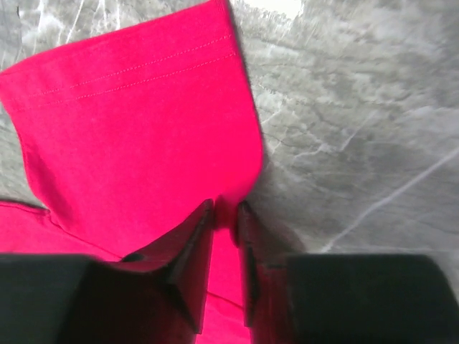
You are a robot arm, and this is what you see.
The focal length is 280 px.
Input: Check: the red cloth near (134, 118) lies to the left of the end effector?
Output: yes
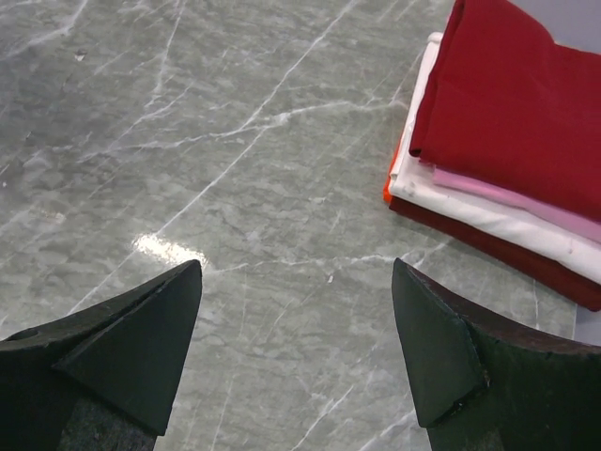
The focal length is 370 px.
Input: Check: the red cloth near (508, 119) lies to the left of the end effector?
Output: no
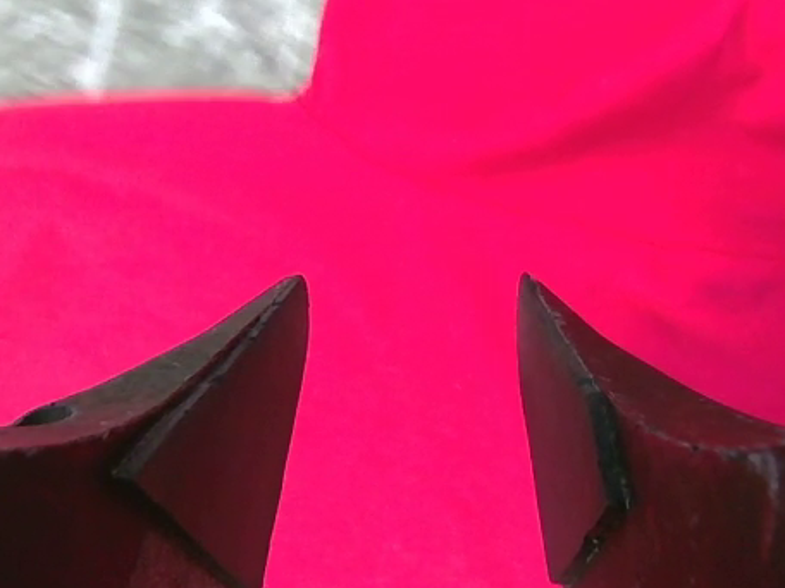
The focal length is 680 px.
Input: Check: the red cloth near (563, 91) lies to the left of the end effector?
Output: no
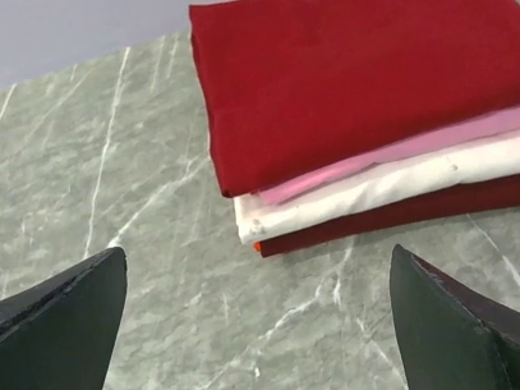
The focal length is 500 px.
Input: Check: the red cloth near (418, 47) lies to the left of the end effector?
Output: no
